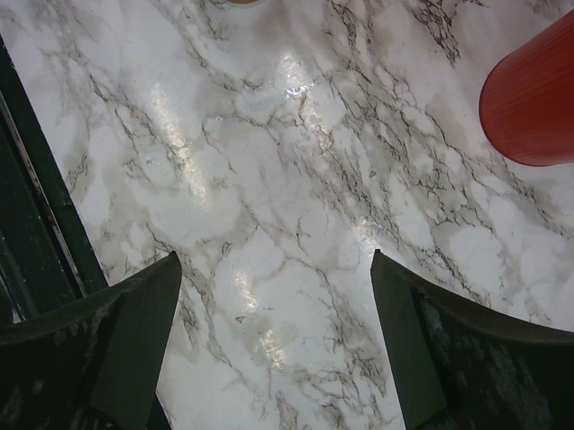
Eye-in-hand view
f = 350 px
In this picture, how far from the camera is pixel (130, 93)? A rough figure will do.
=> approximately 0.33m
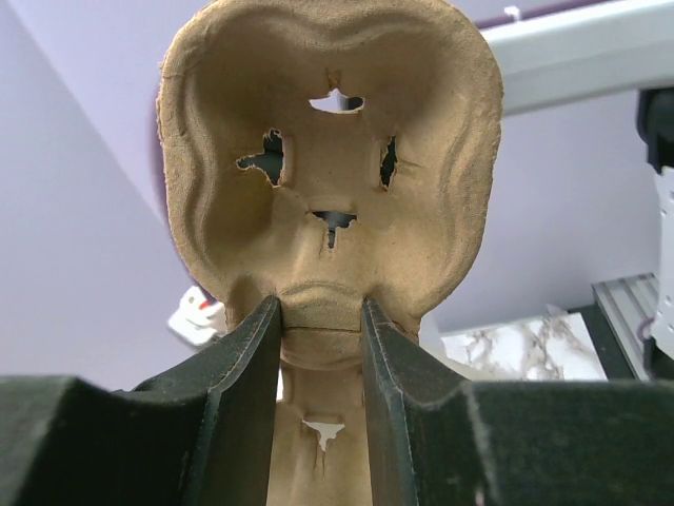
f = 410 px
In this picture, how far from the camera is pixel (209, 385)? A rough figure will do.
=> approximately 0.07m
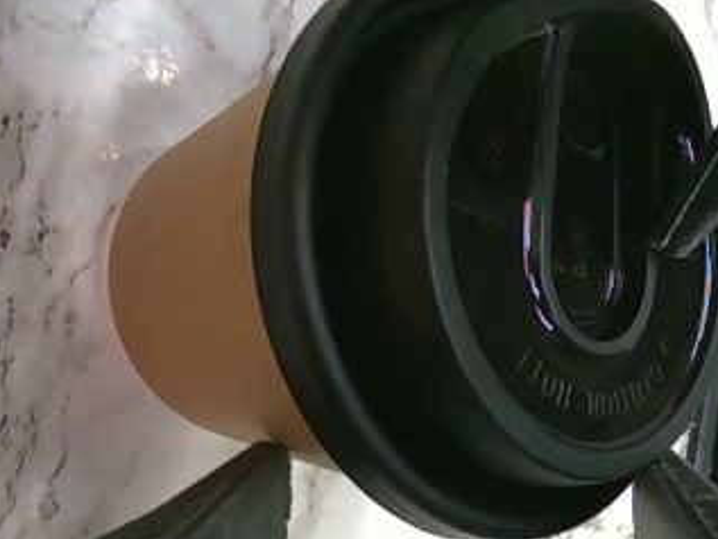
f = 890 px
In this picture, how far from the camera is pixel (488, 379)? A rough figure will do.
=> approximately 0.10m
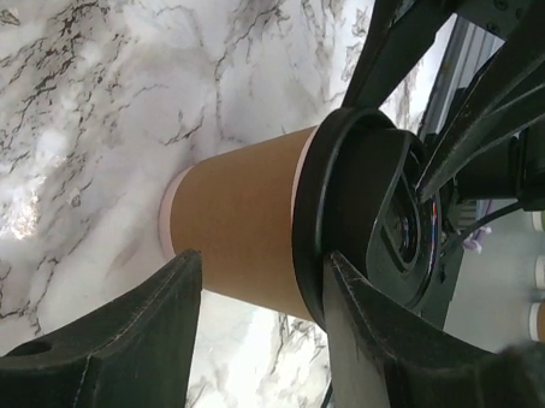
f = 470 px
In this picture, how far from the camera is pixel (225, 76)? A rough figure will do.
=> approximately 0.25m
